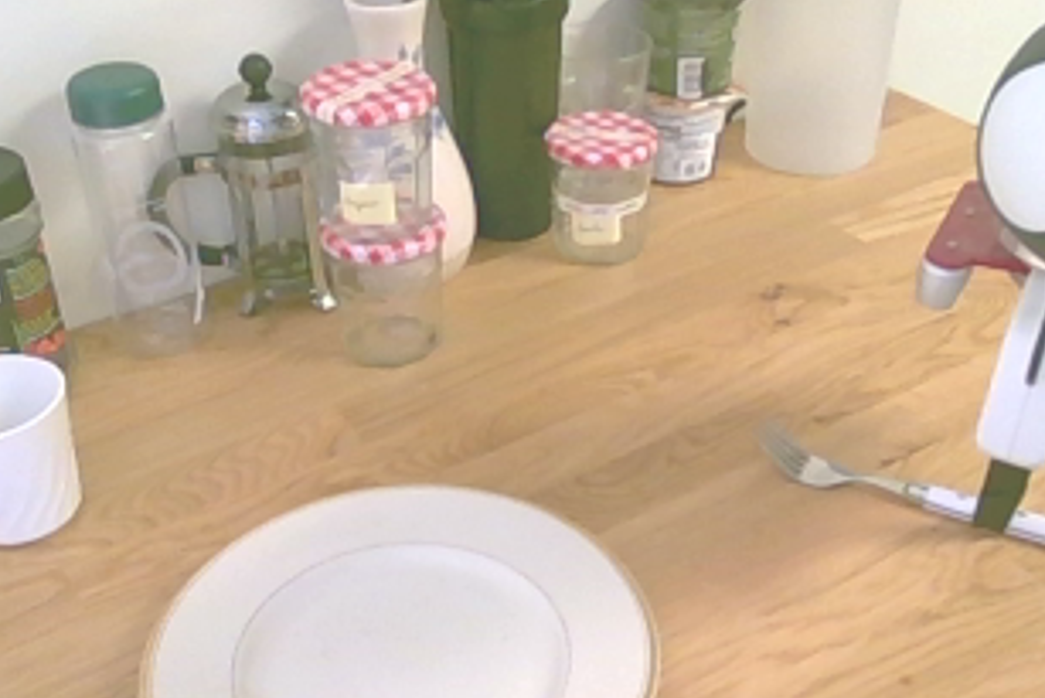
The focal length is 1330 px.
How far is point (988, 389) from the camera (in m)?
0.62
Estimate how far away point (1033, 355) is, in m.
0.60
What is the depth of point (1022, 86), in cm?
50.8
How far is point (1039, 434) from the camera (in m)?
0.62
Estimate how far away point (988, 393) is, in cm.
62.4
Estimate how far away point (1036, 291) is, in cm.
63.1
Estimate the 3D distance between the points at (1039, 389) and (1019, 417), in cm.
1.6
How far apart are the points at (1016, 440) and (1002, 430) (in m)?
0.008
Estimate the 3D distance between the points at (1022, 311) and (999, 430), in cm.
5.7
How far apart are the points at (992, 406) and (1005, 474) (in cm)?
11.3
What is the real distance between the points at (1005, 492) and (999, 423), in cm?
11.8
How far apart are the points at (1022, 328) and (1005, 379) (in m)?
0.03
